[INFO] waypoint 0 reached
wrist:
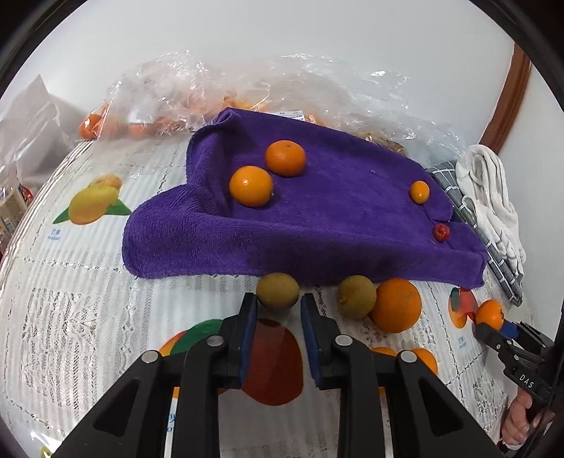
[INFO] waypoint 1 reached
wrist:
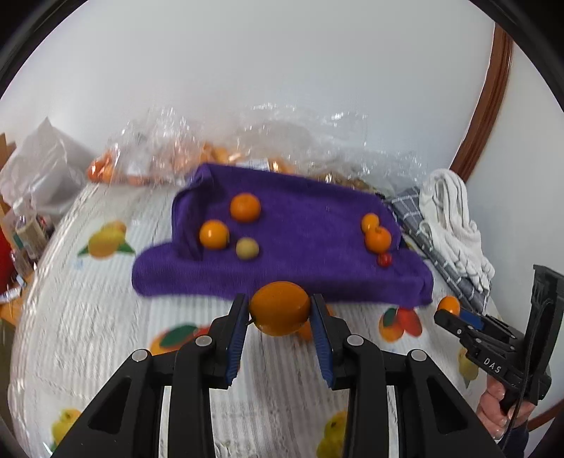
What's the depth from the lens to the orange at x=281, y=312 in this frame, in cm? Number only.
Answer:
11.0
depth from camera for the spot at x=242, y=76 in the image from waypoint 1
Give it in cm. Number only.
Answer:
31.8
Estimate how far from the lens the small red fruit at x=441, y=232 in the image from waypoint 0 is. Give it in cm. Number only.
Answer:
21.6
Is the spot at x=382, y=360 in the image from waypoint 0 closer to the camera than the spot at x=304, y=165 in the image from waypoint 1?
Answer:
Yep
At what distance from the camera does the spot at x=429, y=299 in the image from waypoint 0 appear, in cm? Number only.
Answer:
16.4
